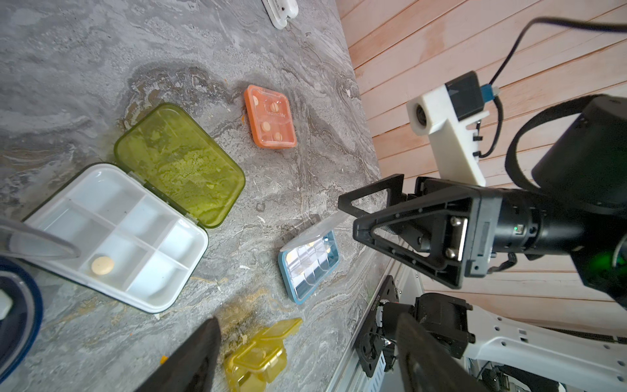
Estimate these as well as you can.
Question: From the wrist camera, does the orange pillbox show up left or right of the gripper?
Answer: left

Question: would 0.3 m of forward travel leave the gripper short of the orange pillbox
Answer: no

